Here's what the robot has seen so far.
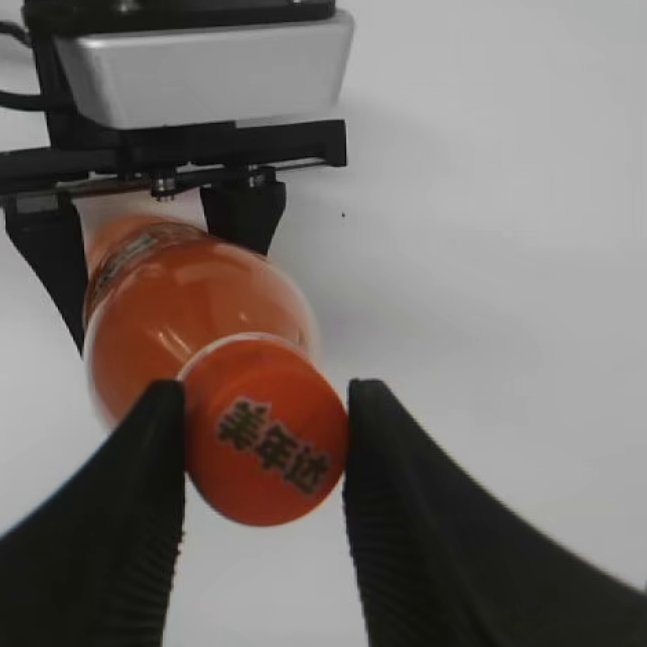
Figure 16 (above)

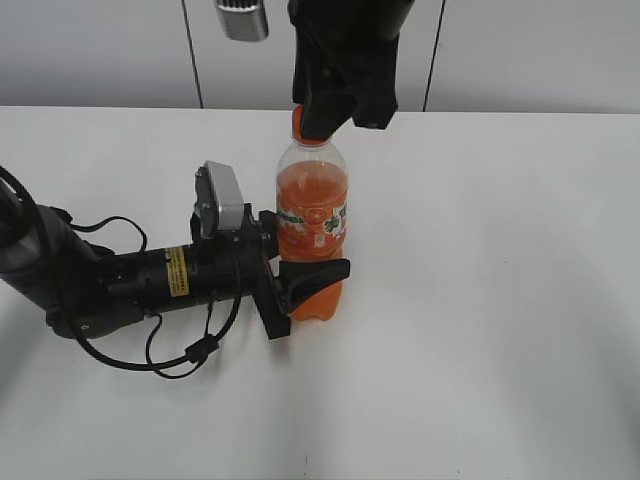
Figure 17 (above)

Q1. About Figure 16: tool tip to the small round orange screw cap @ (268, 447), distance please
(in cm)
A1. 0.8 cm

